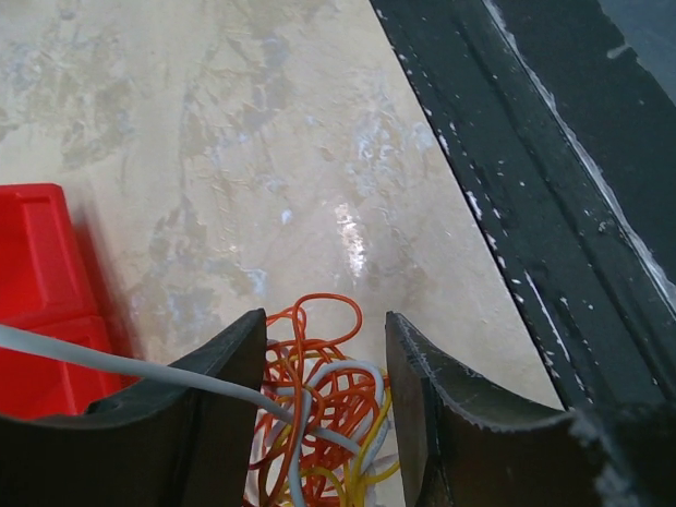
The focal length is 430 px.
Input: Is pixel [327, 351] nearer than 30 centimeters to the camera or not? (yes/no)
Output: Yes
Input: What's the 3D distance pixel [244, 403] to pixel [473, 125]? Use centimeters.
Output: ~20.7 centimeters
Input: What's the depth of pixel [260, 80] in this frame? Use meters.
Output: ~0.323 meters
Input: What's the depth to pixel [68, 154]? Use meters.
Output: ~0.381 meters
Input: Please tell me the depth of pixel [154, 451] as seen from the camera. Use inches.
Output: ~2.4 inches
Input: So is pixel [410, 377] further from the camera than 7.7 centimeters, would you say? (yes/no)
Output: Yes
